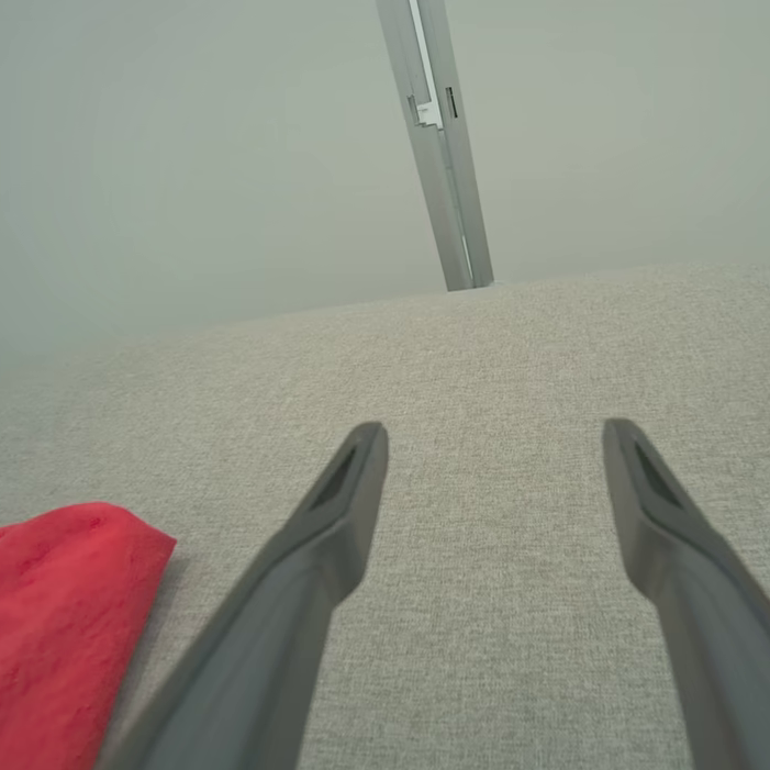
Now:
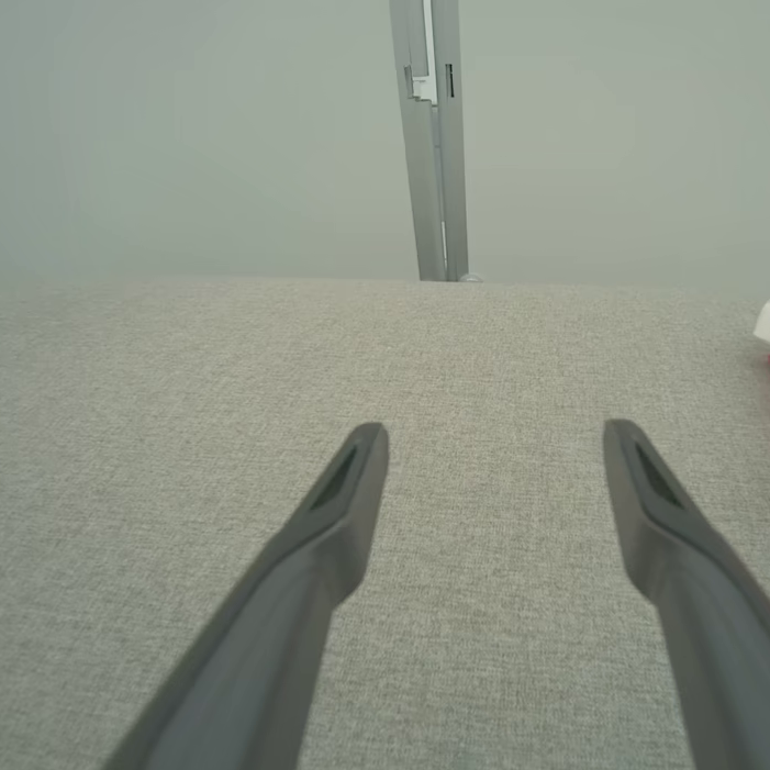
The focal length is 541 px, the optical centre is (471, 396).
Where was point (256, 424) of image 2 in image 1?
[323, 433]
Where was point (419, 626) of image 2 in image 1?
[493, 580]
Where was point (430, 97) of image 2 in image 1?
[435, 121]
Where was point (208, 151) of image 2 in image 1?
[239, 205]
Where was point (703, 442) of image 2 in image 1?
[736, 390]
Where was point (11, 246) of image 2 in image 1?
[74, 320]
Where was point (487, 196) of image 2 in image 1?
[501, 204]
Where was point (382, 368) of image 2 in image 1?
[428, 369]
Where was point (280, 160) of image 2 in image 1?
[305, 203]
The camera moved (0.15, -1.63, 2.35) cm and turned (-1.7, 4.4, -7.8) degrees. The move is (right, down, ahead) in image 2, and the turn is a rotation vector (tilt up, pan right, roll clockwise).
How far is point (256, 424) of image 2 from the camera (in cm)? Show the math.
Same point in image 1: (323, 433)
Lens distortion: small
Corrected for the turn = (323, 433) rotated by (1.7, -4.4, 7.8) degrees = (275, 394)
Parallax in y = 394 − 424 = -30 px
Pixels from centre = 394 − 396 = -2 px
Depth = (focal length × move down − pixels from centre × move ahead) / parallax = (541 × (-1.63) − (-2) × 2.35) / (-30) = (-881.83 − (-4.7)) / (-30) = -877.13 / (-30) = 29.2 cm
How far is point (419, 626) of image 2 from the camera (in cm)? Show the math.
Same point in image 1: (493, 580)
Lens distortion: small
Corrected for the turn = (493, 580) rotated by (1.7, -4.4, 7.8) degrees = (428, 561)
Parallax in y = 561 − 626 = -65 px
Pixels from centre = 561 − 396 = 165 px
Depth = (focal length × move down − pixels from centre × move ahead) / parallax = (541 × (-1.63) − 165 × 2.35) / (-65) = (-881.83 − 387.75) / (-65) = -1269.58 / (-65) = 19.5 cm
